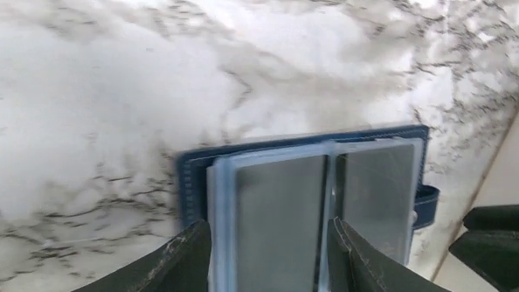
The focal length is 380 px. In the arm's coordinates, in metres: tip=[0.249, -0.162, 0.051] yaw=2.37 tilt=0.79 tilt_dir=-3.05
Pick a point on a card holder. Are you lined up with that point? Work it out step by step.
Card holder: pixel (210, 167)
Where the gripper would land, going straight down: (238, 206)
Offset right in the image: about -0.011 m
Offset up in the image: about 0.019 m
Image right, in the arm's axes = (cos(yaw), sin(yaw)) = (cos(2.37), sin(2.37)) = (-0.717, 0.697)
Image up, in the arm's axes = (-sin(yaw), cos(yaw)) = (-0.697, -0.717)
Move = offset right * image right + offset up * image up = -0.011 * (-0.717, 0.697) + 0.019 * (-0.697, -0.717) = (-0.005, -0.021) m
Target = tip + move = (0.249, -0.162) + (-0.005, -0.021) = (0.244, -0.183) m
Length of the move = sqrt((-0.005)^2 + (-0.021)^2) = 0.022 m
Lined up (within 0.02 m)? 0.022 >= 0.02, so no
